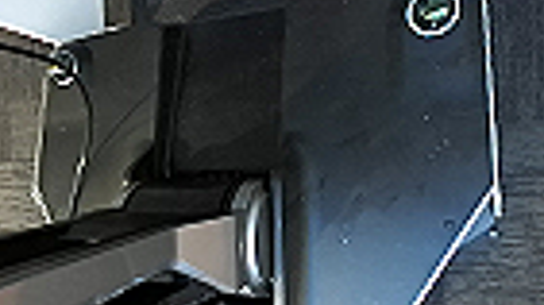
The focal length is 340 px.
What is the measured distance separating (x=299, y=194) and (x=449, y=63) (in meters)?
0.224

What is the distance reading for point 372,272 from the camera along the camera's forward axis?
0.363m

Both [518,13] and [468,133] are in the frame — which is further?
[518,13]

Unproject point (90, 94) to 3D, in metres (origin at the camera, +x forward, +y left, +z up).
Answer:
(0.542, 0.289, 0.092)

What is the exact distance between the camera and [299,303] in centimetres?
38.2

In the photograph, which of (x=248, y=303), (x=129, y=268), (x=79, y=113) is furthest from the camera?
(x=79, y=113)

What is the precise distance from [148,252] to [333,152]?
0.239 m

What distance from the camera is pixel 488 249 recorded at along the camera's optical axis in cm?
61.3

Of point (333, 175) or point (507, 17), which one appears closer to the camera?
point (333, 175)

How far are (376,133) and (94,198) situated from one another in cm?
41.5

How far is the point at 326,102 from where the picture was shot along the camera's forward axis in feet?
1.357

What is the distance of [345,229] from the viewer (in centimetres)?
38.0

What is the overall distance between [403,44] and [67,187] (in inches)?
20.64

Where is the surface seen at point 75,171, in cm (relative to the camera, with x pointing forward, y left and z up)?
(52.7, 30.7, -3.0)

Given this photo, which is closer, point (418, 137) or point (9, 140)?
point (418, 137)

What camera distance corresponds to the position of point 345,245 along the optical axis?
0.377 m

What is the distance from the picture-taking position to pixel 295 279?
15.27 inches

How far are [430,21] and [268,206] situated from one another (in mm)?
276

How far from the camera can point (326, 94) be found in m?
0.415

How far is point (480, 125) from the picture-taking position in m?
0.354

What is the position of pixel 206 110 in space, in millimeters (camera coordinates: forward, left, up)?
(505, 97, 63)

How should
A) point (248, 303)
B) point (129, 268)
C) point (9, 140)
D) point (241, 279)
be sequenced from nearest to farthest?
point (129, 268)
point (241, 279)
point (248, 303)
point (9, 140)

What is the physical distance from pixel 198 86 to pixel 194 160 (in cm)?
11.5
